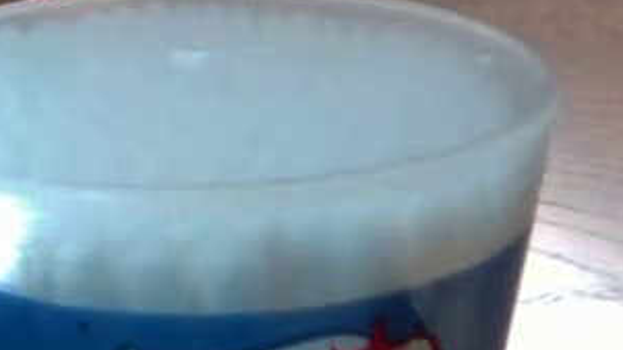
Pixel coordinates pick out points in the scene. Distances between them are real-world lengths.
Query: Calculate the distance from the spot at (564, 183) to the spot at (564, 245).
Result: The actual distance between the spot at (564, 183) and the spot at (564, 245) is close to 2.8 centimeters.
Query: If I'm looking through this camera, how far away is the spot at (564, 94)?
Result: The spot at (564, 94) sits 30.6 centimeters from the camera.
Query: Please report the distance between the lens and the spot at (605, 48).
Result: The distance from the camera to the spot at (605, 48) comes out to 29.7 centimeters.
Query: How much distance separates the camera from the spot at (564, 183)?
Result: Along the camera's viewing axis, the spot at (564, 183) is 31.4 centimeters out.
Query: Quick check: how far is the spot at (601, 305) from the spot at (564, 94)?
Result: The real-world distance between the spot at (601, 305) and the spot at (564, 94) is approximately 9.3 centimeters.
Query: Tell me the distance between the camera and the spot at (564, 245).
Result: The scene depth at the spot at (564, 245) is 32.0 centimeters.
